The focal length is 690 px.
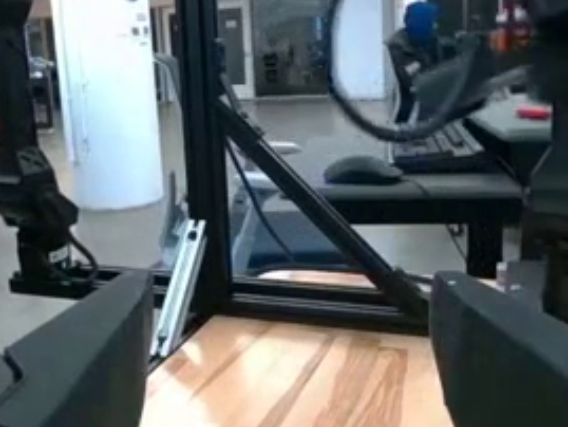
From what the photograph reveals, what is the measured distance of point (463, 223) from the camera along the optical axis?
40.77 inches

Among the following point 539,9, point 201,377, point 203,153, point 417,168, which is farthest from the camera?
point 417,168

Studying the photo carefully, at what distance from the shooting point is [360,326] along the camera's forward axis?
0.715 m

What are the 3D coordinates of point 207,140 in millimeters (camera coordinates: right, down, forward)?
(-81, -77, 711)

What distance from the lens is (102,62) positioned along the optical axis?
155.18 inches

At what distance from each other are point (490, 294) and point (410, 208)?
3.126 ft

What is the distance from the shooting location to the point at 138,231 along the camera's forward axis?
3.840 metres

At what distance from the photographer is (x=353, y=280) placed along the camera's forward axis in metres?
0.803

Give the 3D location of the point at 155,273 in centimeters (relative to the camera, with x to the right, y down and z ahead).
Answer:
(-15.6, 7.1, 81.6)

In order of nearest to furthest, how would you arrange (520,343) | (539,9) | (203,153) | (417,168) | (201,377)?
1. (520,343)
2. (539,9)
3. (201,377)
4. (203,153)
5. (417,168)

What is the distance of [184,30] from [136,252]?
2.922 meters

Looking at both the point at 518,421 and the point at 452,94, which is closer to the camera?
the point at 518,421

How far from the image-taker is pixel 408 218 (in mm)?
1040

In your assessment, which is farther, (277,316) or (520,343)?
(277,316)

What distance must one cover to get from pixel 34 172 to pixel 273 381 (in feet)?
1.275

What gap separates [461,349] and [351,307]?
0.638 m

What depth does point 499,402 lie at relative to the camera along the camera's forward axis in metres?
0.087

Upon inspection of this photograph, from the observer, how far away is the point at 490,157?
1124 millimetres

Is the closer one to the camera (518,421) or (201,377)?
(518,421)

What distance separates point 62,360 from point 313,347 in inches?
24.15

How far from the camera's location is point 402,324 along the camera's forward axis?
70.0cm

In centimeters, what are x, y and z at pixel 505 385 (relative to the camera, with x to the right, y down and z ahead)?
(2.6, 2.0, 8.5)

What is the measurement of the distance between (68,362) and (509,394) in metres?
0.051
